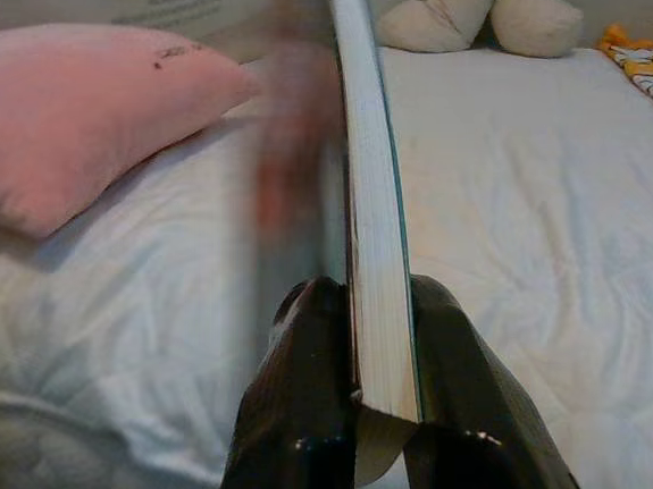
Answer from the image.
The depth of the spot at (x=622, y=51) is 101.4 centimetres.
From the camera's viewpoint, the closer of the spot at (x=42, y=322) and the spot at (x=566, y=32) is the spot at (x=42, y=322).
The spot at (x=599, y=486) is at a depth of 26.6 centimetres.
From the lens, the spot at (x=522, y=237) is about 42.2 centimetres away.
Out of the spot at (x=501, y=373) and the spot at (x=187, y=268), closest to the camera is the spot at (x=501, y=373).
